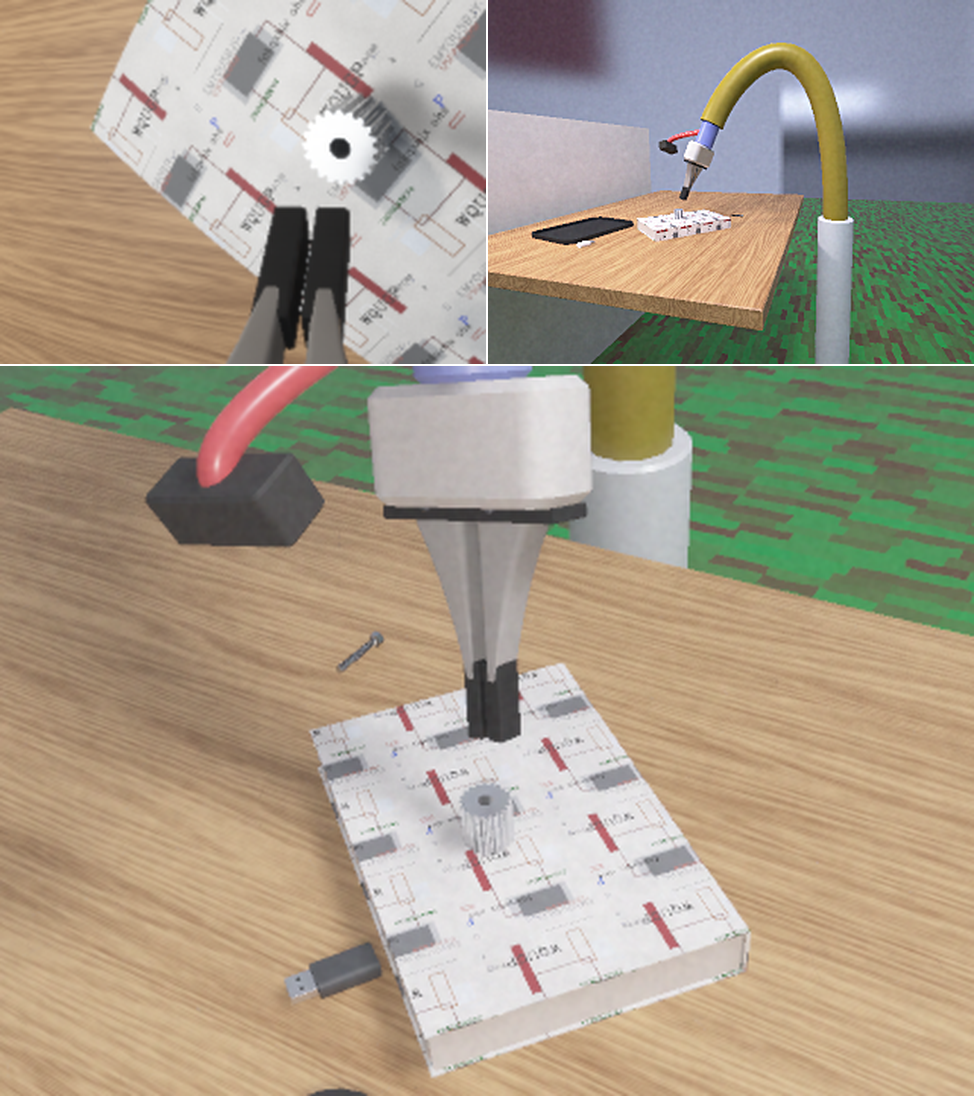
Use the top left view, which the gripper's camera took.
The vector from the book seen at (468, 164) to the gear seen at (357, 132) has a length of 1.7 inches.
Of the two, the book seen at (468, 164) and the spot at (219, 284), the farther is the spot at (219, 284).
The camera is separated from the gear seen at (357, 132) by 6.3 inches.
The Euclidean distance from the spot at (60, 129) to the spot at (178, 362) measures 5.7 inches.
